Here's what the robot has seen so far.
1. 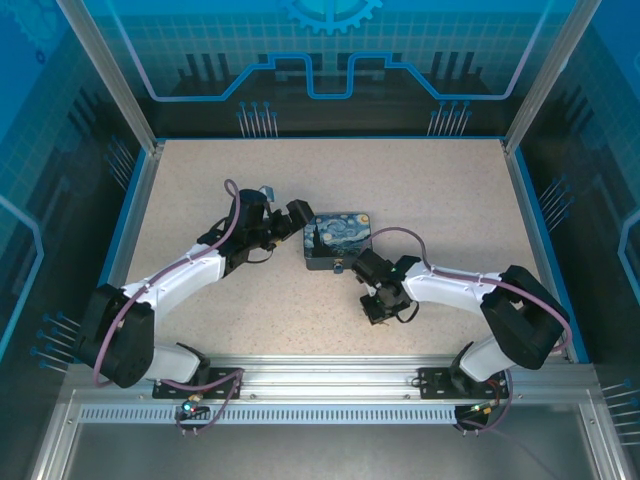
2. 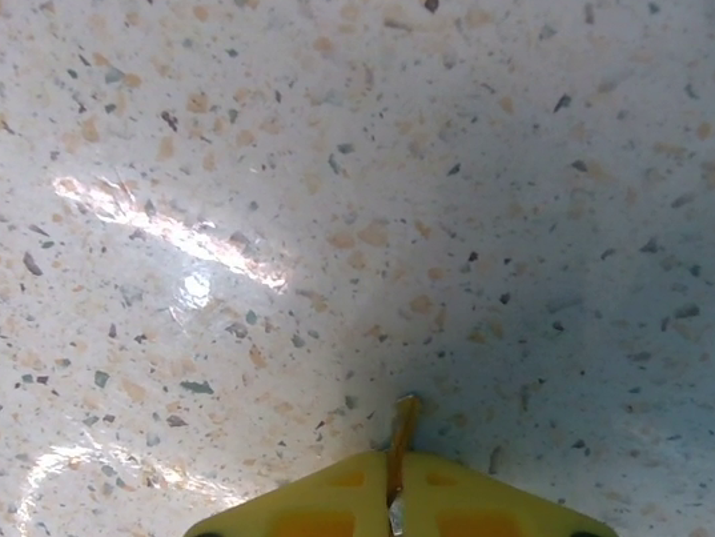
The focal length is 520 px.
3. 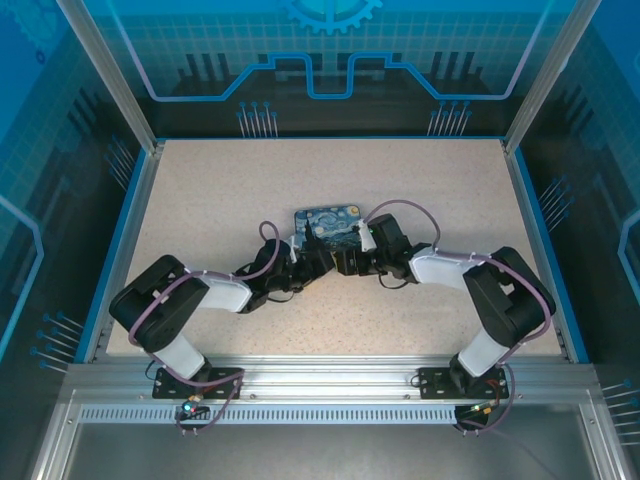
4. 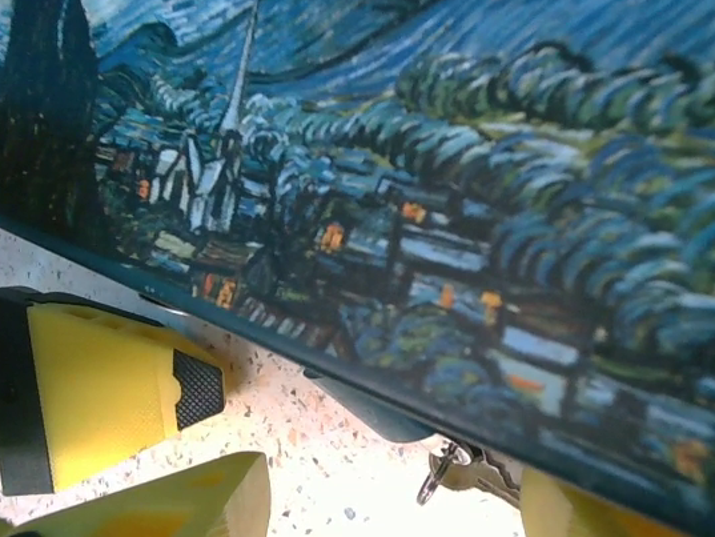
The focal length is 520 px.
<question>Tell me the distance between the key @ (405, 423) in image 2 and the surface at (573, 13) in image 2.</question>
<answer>around 6.7 cm</answer>
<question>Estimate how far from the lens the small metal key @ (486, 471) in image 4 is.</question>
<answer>around 11.8 cm</answer>
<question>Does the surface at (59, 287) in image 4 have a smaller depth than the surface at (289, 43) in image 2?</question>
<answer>no</answer>
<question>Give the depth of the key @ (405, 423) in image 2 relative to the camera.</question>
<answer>around 9.0 cm</answer>
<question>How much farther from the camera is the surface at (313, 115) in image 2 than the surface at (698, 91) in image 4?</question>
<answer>3.7 cm</answer>
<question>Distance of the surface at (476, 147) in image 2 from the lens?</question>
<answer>around 7.4 cm</answer>
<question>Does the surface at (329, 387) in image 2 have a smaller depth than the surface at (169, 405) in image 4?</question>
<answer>yes</answer>
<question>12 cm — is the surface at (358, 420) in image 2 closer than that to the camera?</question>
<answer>yes</answer>
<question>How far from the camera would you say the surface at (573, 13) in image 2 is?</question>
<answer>around 6.7 cm</answer>
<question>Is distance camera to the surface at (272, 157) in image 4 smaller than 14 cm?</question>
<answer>yes</answer>
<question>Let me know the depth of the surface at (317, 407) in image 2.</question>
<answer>around 9.2 cm</answer>
